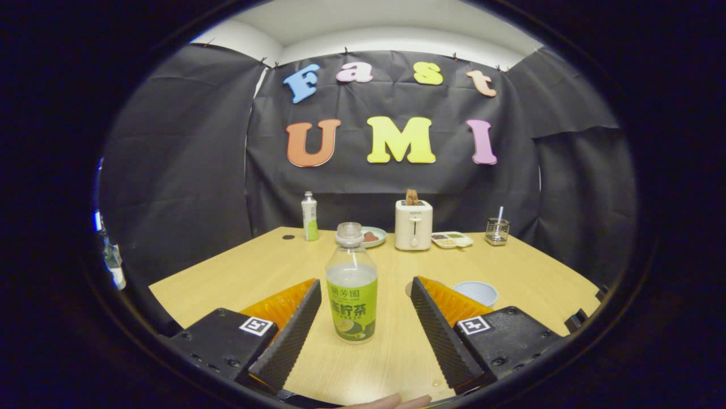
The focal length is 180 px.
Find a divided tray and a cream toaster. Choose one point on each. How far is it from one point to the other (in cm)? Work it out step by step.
Divided tray: at (451, 240), depth: about 61.9 cm
Cream toaster: at (413, 224), depth: about 56.4 cm
Difference in the image plane: about 18.2 cm
Depth difference = 61.9 - 56.4 = 5.5 cm
Distance = sqrt(difference in the image plane^2 + depth difference^2) = sqrt(18.2^2 + 5.5^2) = 19.0 cm
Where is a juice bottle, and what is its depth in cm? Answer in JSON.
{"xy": [351, 284], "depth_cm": 17.1}
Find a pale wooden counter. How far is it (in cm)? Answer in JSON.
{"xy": [255, 267], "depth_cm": 42.2}
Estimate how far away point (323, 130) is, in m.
0.878
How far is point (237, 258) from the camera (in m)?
0.466
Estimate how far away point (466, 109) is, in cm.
78.9
